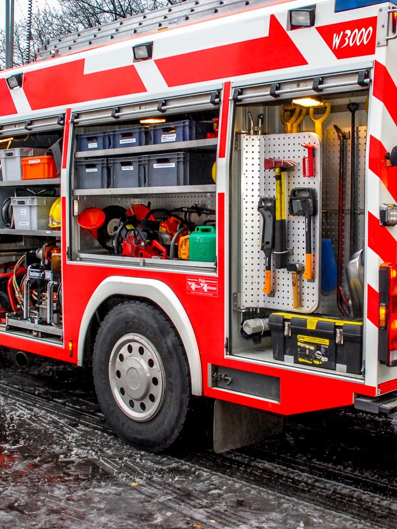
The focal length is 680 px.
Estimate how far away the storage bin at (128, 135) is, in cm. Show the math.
Opposite edges: (112, 139), (149, 134)
Real span ≈ 27.8 cm
Span in pixels = √((149 − 112)² + (139 − 134)²) = 37 px
Depth = focal length × real span ÷ span in pixels = 680 × 27.8 ÷ 37 = 510.9 cm
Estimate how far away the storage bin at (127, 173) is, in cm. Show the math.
Opposite edges: (110, 168), (144, 168)
Real span ≈ 26.3 cm
Span in pixels = 144 − 110 = 34 px
Depth = focal length × real span ÷ span in pixels = 680 × 26.3 ÷ 34 = 526.0 cm
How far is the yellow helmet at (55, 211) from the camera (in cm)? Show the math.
Opposite edges: (56, 197), (55, 229)
Real span ≈ 27.3 cm
Span in pixels = √((56 − 55)² + (229 − 197)²) = 32 px
Depth = focal length × real span ÷ span in pixels = 680 × 27.3 ÷ 32 = 580.1 cm
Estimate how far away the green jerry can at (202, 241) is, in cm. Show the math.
Opposite edges: (202, 225), (202, 261)
Real span ≈ 24.4 cm
Span in pixels = 261 − 225 = 36 px
Depth = focal length × real span ÷ span in pixels = 680 × 24.4 ÷ 36 = 460.9 cm
